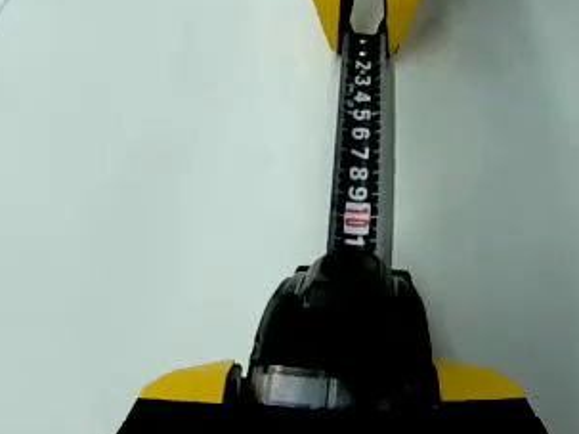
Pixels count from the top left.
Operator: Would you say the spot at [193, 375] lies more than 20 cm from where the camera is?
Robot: Nope.
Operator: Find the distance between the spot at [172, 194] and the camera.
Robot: Roughly 20 cm.
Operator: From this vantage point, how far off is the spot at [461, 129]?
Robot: Roughly 19 cm.
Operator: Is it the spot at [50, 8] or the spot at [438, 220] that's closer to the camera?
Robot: The spot at [438, 220].
